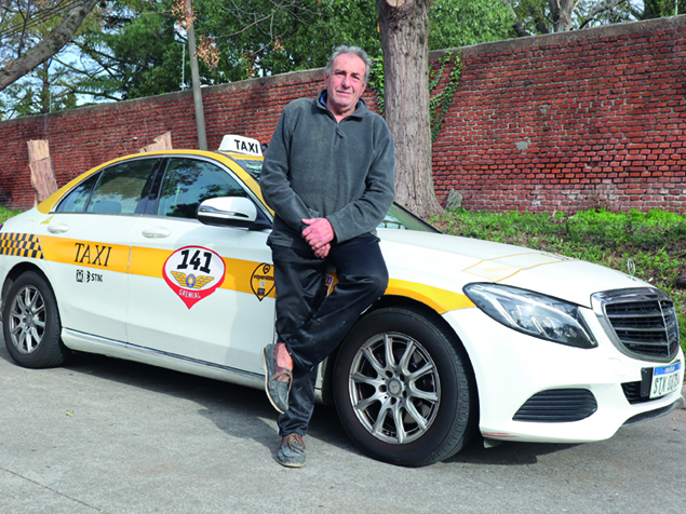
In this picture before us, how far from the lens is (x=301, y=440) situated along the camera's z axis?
10.7 ft

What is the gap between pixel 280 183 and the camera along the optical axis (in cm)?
323

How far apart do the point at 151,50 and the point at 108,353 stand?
3145 centimetres

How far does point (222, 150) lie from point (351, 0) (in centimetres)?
1817

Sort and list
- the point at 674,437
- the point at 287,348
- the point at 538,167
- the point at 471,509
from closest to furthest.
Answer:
the point at 471,509 < the point at 287,348 < the point at 674,437 < the point at 538,167

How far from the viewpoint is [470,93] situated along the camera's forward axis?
473 inches

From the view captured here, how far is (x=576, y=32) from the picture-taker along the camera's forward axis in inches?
429

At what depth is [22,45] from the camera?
54.8 feet

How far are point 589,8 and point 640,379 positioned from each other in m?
28.3

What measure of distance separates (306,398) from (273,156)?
4.05ft

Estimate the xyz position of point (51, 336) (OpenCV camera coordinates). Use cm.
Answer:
(-214, 58, 479)

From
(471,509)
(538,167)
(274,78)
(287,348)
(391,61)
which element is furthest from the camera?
(274,78)

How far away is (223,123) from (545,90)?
7.95 metres

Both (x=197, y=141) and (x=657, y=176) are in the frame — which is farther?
(x=197, y=141)

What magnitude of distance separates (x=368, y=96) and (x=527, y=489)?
11139 mm

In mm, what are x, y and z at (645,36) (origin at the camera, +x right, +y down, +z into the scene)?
(4658, -3404, 10286)

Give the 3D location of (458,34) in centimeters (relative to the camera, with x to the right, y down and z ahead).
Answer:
(380, -734, 2183)

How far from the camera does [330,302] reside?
125 inches

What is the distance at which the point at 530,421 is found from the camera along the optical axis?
2.98m

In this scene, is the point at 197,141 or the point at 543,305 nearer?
the point at 543,305

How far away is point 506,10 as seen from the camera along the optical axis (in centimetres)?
2328

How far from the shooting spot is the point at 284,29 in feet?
78.6

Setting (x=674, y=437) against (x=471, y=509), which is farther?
(x=674, y=437)
